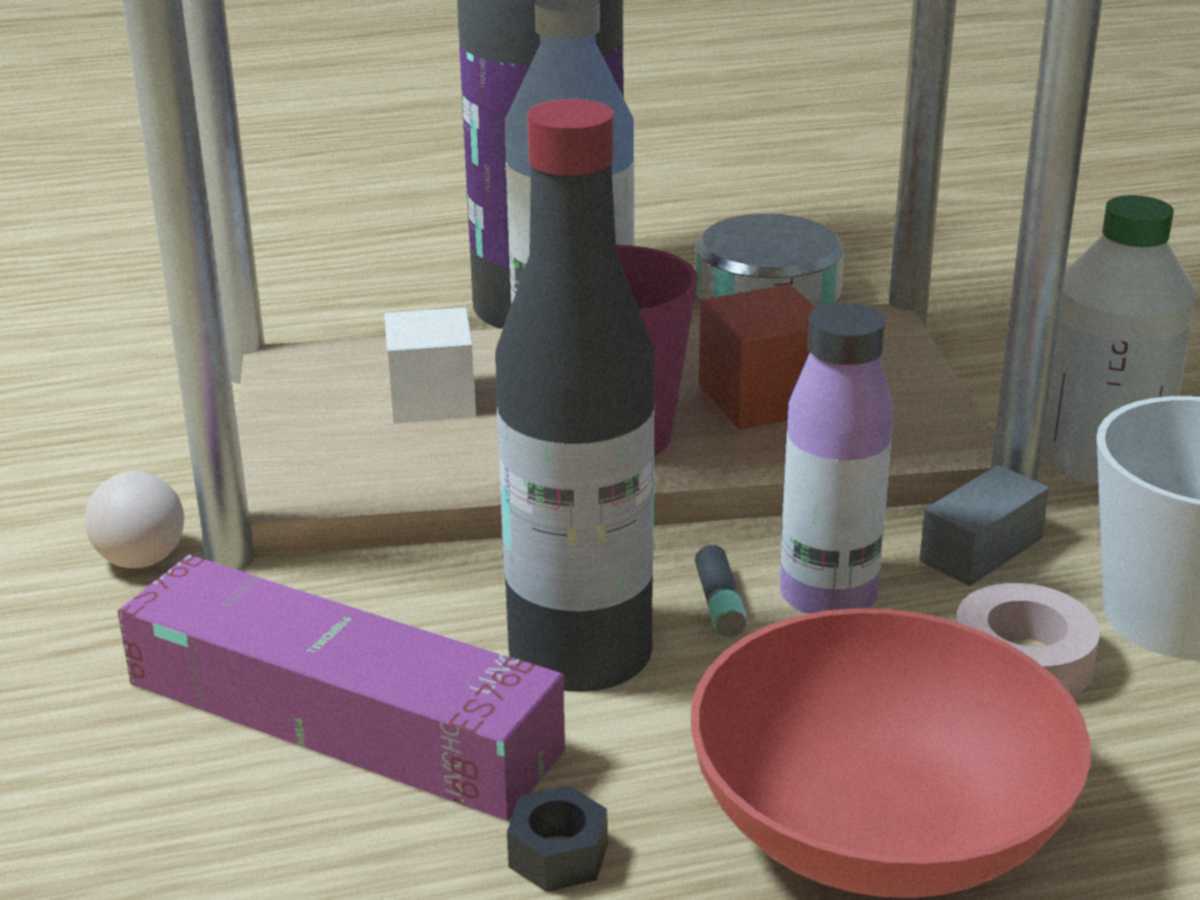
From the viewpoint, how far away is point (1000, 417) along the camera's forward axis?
2.624 ft

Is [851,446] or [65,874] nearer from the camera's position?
[65,874]

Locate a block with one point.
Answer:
[753, 352]

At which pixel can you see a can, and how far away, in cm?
[769,257], 98.1 cm

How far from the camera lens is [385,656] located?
2.169 ft

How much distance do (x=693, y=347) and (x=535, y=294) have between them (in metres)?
0.302

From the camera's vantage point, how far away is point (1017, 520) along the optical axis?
2.532 feet

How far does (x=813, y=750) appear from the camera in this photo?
662 mm

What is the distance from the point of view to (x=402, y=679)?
0.649 meters

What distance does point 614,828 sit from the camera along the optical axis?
63.4cm

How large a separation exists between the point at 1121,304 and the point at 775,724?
27.2 cm

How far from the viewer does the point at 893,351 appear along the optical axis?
0.919 metres

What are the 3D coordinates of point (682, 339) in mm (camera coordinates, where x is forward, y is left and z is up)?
(800, -38, 50)

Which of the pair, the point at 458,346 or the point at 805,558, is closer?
the point at 805,558

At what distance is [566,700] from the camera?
2.290ft

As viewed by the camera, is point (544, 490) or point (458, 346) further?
point (458, 346)

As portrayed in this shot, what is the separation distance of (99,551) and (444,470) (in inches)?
6.26

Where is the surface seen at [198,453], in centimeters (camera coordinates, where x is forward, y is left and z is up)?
(74.9, 17.1, -0.2)

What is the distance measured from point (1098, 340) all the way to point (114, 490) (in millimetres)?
445
